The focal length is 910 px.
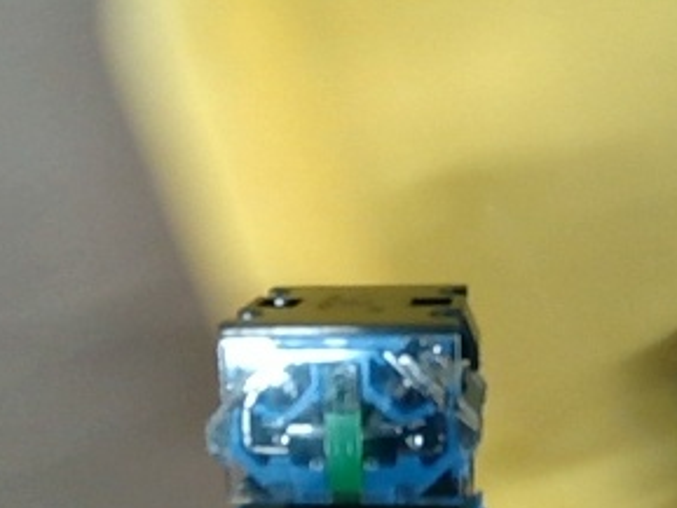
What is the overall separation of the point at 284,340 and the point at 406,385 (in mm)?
17

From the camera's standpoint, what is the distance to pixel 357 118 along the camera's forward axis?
0.634ft

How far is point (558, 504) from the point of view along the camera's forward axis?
0.751ft

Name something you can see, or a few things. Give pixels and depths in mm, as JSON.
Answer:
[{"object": "yellow-capped button", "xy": [345, 434], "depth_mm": 123}, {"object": "yellow tray", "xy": [668, 15], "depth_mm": 186}]

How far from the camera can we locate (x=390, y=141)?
0.20 m

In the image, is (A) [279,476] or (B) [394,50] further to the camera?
(B) [394,50]

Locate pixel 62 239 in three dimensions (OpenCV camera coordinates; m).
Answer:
(-0.059, -0.003, 0.202)

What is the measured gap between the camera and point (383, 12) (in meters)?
0.19

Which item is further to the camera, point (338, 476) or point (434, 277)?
point (434, 277)

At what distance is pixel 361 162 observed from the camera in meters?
0.20

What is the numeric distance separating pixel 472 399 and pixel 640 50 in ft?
0.34

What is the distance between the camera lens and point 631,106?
19.3cm

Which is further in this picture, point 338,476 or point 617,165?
point 617,165

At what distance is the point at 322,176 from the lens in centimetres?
19.6

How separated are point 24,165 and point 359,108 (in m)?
0.07

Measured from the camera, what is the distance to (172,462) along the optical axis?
0.728 feet

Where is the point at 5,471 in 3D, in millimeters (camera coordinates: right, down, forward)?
(-77, 51, 221)

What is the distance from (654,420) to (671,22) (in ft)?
0.32
